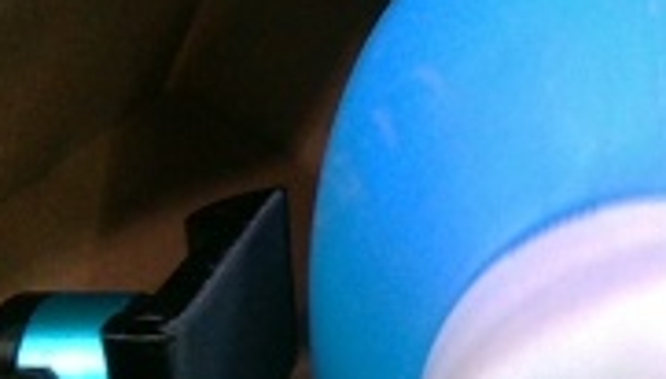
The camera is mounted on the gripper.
Query: Give me the depth of the blue bottle at pixel (605, 174). (in millimeters) Tell me briefly.
Result: Roughly 67 millimetres from the viewpoint.
Query: Give me the depth of the spot at (649, 16). (in millimeters) Tell me briefly.
Result: Roughly 70 millimetres from the viewpoint.
Query: Give me the depth of the spot at (299, 145). (in millimeters) Tell me briefly.
Result: Roughly 230 millimetres from the viewpoint.
